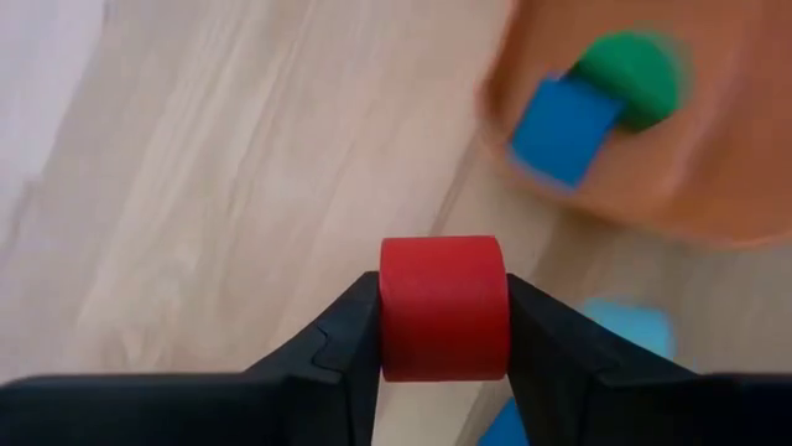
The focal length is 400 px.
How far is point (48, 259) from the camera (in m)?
0.19
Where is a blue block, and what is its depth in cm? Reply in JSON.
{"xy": [571, 115], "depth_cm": 15.1}
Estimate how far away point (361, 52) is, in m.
0.18
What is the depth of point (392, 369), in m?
0.09
